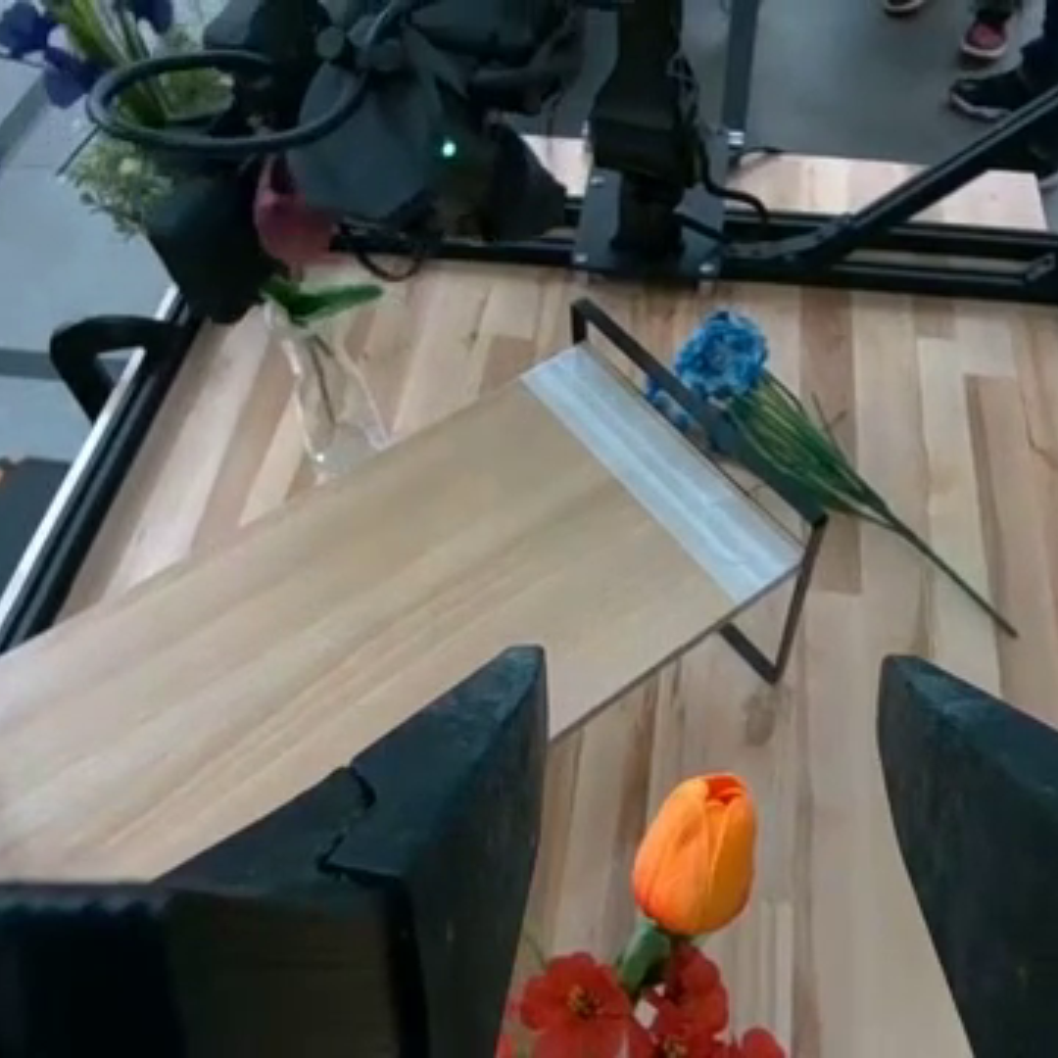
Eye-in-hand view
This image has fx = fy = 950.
the orange bloom at [689, 880] width across = 31mm
